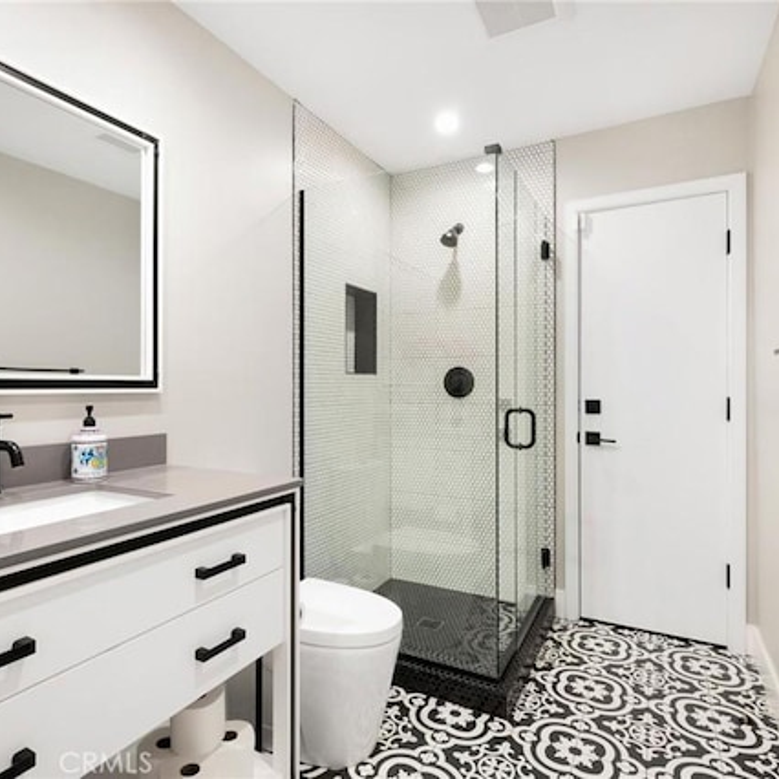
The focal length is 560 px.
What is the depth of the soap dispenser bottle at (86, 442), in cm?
150.0
